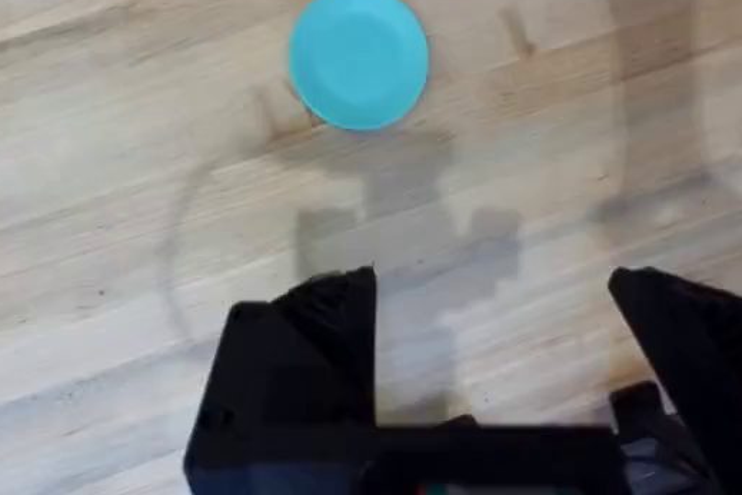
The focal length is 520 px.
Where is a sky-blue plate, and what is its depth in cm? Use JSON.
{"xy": [359, 43], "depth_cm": 43.2}
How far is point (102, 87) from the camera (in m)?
0.421
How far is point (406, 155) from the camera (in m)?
0.450
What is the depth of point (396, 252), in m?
0.458
